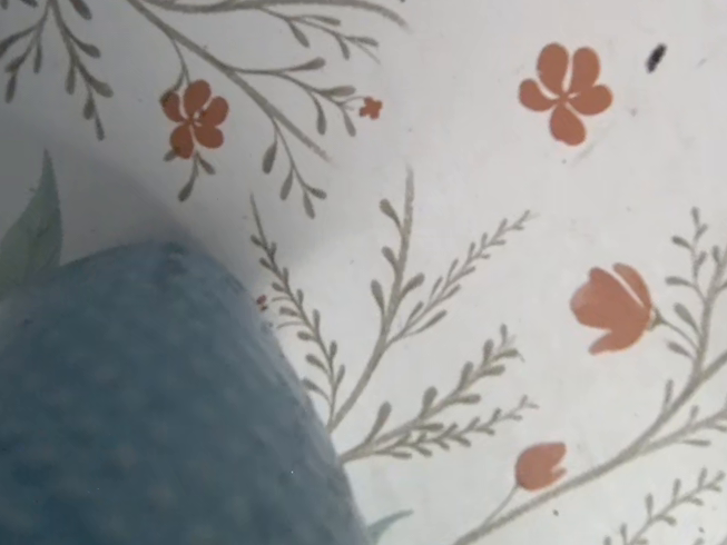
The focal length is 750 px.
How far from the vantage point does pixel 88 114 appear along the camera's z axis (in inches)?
5.62

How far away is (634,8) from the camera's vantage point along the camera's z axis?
0.14 metres

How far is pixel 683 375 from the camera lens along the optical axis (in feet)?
0.49

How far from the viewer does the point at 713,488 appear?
15.3 centimetres

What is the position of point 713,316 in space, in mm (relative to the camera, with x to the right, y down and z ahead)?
(67, 7, 147)

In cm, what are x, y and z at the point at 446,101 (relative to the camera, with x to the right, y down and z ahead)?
(1.6, -3.1, 14.1)

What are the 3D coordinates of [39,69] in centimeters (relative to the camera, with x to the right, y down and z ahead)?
(-6.3, -3.7, 14.1)

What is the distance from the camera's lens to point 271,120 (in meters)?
0.14

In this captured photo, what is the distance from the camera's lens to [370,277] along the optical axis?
14.7 cm

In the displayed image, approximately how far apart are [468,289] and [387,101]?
3.7 cm

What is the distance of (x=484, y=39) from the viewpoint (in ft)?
0.46

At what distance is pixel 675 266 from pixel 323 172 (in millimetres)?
69

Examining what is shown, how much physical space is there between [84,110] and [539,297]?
95 mm

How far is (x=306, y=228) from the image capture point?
0.479ft

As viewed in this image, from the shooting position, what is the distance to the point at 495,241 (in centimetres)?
14.6

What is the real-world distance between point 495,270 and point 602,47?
1.74 inches
